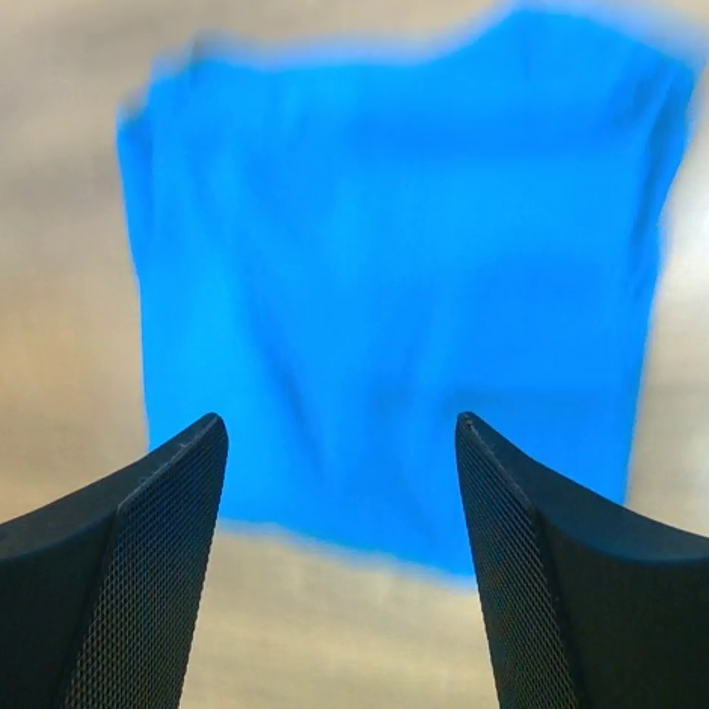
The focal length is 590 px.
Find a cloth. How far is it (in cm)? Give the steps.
Position in the image: (389, 240)
Opposite edges: (332, 544), (418, 49)
Size in the image = √((418 − 332)² + (544 − 49)²) = 502 px
True size ≈ 21.4 cm
Distance = focal length × true size / size in the image = 590 × 21.4 / 502 = 25.2 cm
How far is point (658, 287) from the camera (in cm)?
21.5
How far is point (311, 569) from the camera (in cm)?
28.8
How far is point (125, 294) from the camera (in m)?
0.32
